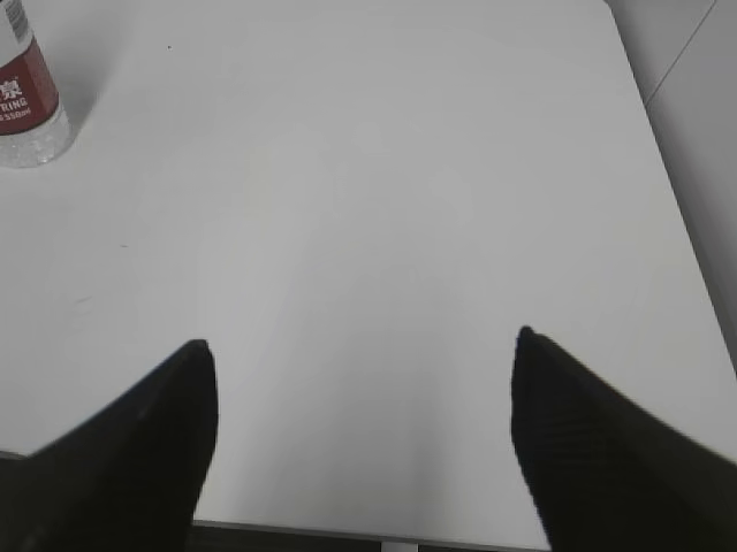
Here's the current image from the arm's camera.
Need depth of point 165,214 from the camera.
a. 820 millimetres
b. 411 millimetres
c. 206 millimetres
b
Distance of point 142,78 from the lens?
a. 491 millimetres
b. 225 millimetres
a
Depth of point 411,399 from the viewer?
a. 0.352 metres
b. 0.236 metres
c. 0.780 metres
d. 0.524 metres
a
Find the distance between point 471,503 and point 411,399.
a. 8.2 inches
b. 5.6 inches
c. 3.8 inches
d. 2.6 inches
d
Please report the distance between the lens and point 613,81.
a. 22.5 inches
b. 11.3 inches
a
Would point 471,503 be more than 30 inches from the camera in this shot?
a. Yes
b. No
b
